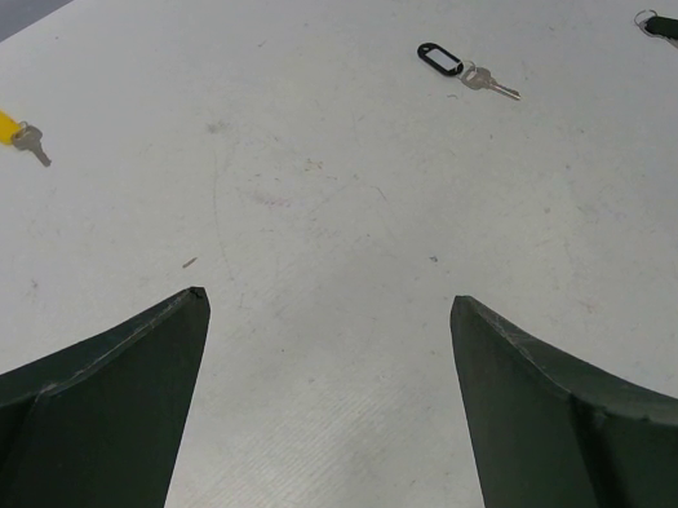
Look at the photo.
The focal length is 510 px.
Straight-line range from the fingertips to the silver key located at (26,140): 436 millimetres.
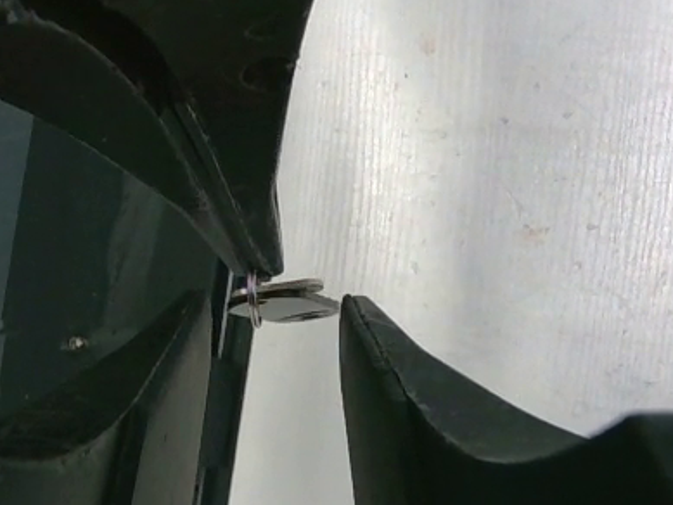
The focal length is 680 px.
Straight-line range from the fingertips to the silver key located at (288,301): 25 millimetres.
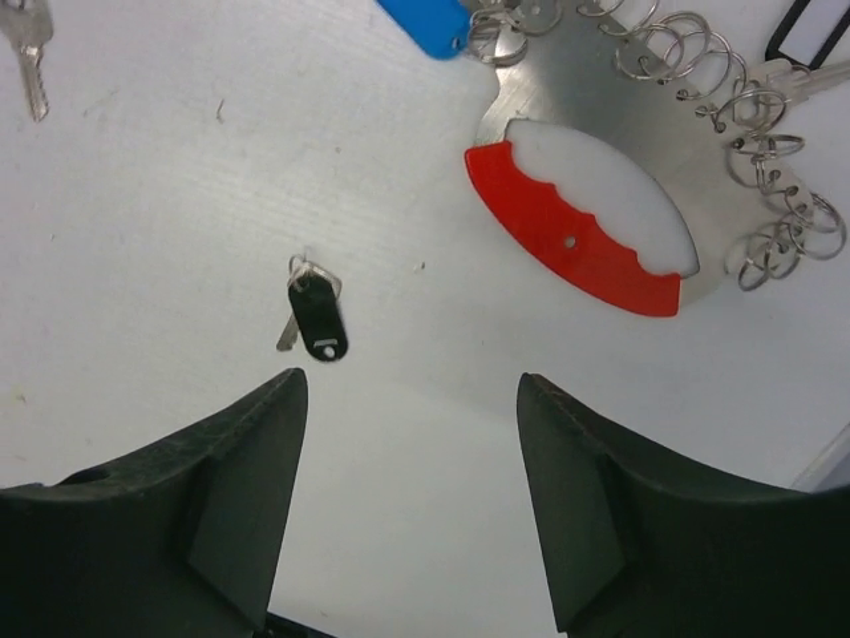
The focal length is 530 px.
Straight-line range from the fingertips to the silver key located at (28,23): 235 millimetres.
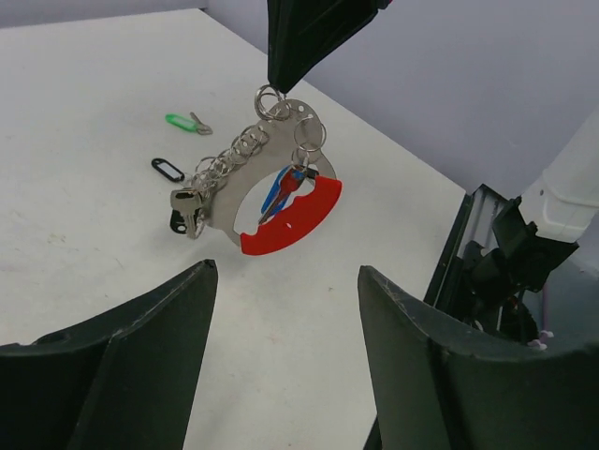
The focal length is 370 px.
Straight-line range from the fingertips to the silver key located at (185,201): 180 millimetres.
